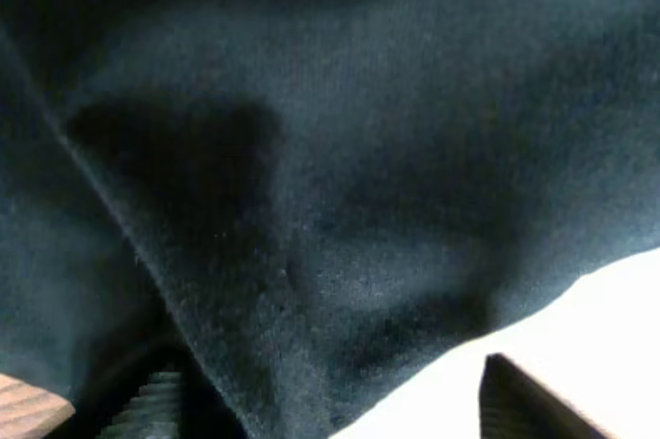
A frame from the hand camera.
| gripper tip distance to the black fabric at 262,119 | 4.6 cm. |
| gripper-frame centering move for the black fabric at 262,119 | 1.0 cm to the left and 4.4 cm up. |
